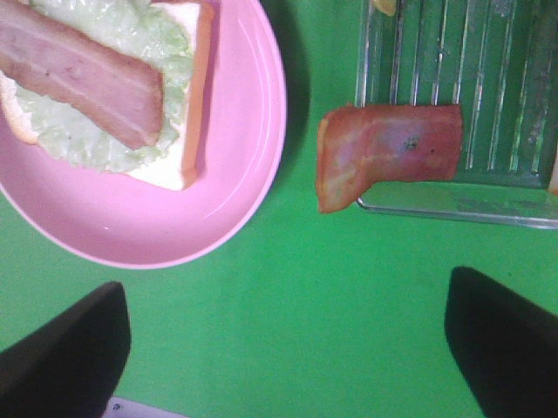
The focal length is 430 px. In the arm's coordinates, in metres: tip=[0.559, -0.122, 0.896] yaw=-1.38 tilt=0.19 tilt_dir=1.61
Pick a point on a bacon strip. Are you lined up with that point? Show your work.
Bacon strip: at (51, 58)
Spot straight below the gripper: (322, 161)
Gap right in the picture ~ -0.159 m
Gap up in the picture ~ 0.056 m
Picture right, in the arm's axes = (cos(yaw), sin(yaw)) = (cos(-1.38), sin(-1.38)) = (0.190, -0.982)
Picture up, in the arm's axes = (-sin(yaw), cos(yaw)) = (0.982, 0.190)
Move = gap right * picture right + gap up * picture up = -0.159 * (0.190, -0.982) + 0.056 * (0.982, 0.190) = (0.025, 0.167) m
Target = tip + move = (0.559, -0.122) + (0.025, 0.167) = (0.584, 0.045) m
Length of the move = sqrt(0.025**2 + 0.167**2) = 0.169 m
Lined up (within 0.02 m)? 0.169 >= 0.02, so no
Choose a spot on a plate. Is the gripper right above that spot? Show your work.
Plate: at (117, 221)
Spot straight below the gripper: (322, 161)
Gap right in the picture ~ -0.138 m
Gap up in the picture ~ -0.051 m
Picture right, in the arm's axes = (cos(yaw), sin(yaw)) = (cos(-1.38), sin(-1.38)) = (0.190, -0.982)
Picture up, in the arm's axes = (-sin(yaw), cos(yaw)) = (0.982, 0.190)
Move = gap right * picture right + gap up * picture up = -0.138 * (0.190, -0.982) + (-0.051) * (0.982, 0.190) = (-0.076, 0.126) m
Target = tip + move = (0.559, -0.122) + (-0.076, 0.126) = (0.483, 0.004) m
Length of the move = sqrt((-0.076)**2 + 0.126**2) = 0.147 m
Lined up (within 0.02 m)? 0.147 >= 0.02, so no
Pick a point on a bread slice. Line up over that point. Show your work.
Bread slice: at (173, 171)
Spot straight below the gripper: (322, 161)
Gap right in the picture ~ -0.087 m
Gap up in the picture ~ -0.006 m
Picture right, in the arm's axes = (cos(yaw), sin(yaw)) = (cos(-1.38), sin(-1.38)) = (0.190, -0.982)
Picture up, in the arm's axes = (-sin(yaw), cos(yaw)) = (0.982, 0.190)
Move = gap right * picture right + gap up * picture up = -0.087 * (0.190, -0.982) + (-0.006) * (0.982, 0.190) = (-0.022, 0.084) m
Target = tip + move = (0.559, -0.122) + (-0.022, 0.084) = (0.537, -0.038) m
Length of the move = sqrt((-0.022)**2 + 0.084**2) = 0.087 m
Lined up already (within 0.02 m)? 0.087 >= 0.02, so no
